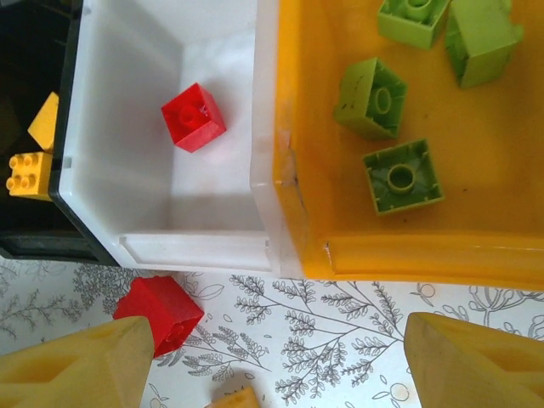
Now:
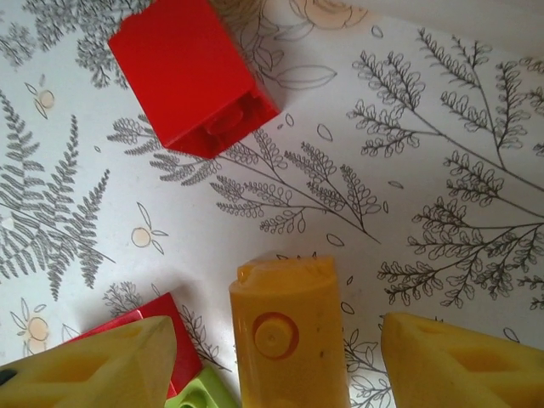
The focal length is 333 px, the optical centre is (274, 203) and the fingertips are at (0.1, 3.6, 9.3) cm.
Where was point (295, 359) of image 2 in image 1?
out of view
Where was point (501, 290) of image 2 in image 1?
[335, 380]
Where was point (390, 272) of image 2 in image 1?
[281, 386]
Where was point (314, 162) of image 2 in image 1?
[227, 335]
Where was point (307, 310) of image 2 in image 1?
out of view
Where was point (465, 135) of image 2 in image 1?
[289, 301]
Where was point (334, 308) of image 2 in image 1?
out of view
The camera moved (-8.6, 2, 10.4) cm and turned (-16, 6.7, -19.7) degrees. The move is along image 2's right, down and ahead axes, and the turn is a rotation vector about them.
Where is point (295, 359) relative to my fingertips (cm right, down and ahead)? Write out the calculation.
Same point in image 1: out of view, so can't triangulate
Depth by eye ~ 8.9 cm
Right of the camera = (x - centre x) * depth / focal length = (295 - 274) * 8.9 / 333 = 0.6 cm
Down from the camera = (y - centre y) * depth / focal length = (359 - 203) * 8.9 / 333 = 4.2 cm
Offset = (right, down, depth) - fingertips = (0.6, 4.2, 8.9) - (0.1, 3.6, 9.3) = (0.5, 0.6, -0.4) cm
If I closed now, would that point be between the fingertips? yes
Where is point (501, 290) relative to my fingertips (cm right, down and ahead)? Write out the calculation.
Same point in image 1: (335, 380)
Lens distortion: small
With the camera's turn undone = (335, 380) rotated by (16, -6.7, 19.7) degrees = (250, 277)
Parallax in x = 250 - 501 = -251 px
Pixels from centre = 250 - 274 = -24 px
Depth = (focal length * move right - pixels from centre * move ahead) / parallax = (333 * (-8.6) - (-24) * 10.4) / (-251) = (-2863.8 - (-249.6)) / (-251) = -2614.2 / (-251) = 10.4 cm
Right of the camera = (x - centre x) * depth / focal length = (501 - 274) * 10.4 / 333 = 7.1 cm
Down from the camera = (y - centre y) * depth / focal length = (290 - 203) * 10.4 / 333 = 2.7 cm
Offset = (right, down, depth) - fingertips = (7.1, 2.7, 10.4) - (0.1, 3.6, 9.3) = (7.0, -0.9, 1.1) cm
If I closed now, would that point be between the fingertips? no
